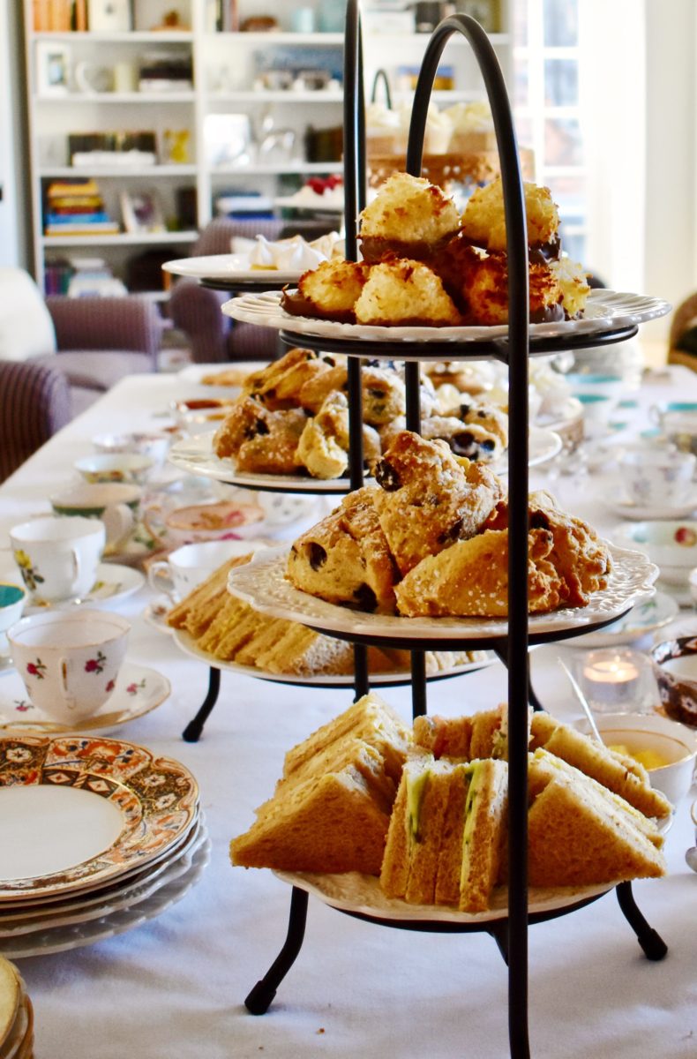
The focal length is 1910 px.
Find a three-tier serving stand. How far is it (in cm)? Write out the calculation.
Pixel: (519, 497)
Edge pixels: (438, 30), (512, 1053)
Apparent size = √((512 - 438)² + (1053 - 30)²) = 1026 px
True size ≈ 52.9 cm
Distance = focal length · true size / apparent size = 1910 · 52.9 / 1026 = 98.5 cm
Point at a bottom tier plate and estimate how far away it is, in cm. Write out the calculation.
Pixel: (397, 910)
Edge pixels: (276, 874), (607, 890)
Apparent size = √((607 - 276)² + (890 - 874)²) = 331 px
True size ≈ 17.6 cm
Distance = focal length · true size / apparent size = 1910 · 17.6 / 331 = 101.6 cm
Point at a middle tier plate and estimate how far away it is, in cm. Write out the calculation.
Pixel: (431, 629)
Edge pixels: (228, 588), (650, 591)
Apparent size = √((650 - 228)² + (591 - 588)²) = 422 px
True size ≈ 22.9 cm
Distance = focal length · true size / apparent size = 1910 · 22.9 / 422 = 103.6 cm
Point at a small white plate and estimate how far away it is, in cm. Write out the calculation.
Pixel: (227, 471)
Edge pixels: (179, 468), (560, 449)
Apparent size = √((560 - 179)² + (468 - 449)²) = 381 px
True size ≈ 28.2 cm
Distance = focal length · true size / apparent size = 1910 · 28.2 / 381 = 141.4 cm
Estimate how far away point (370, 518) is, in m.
1.082
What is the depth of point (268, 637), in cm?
130.6
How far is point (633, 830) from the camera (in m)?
1.032
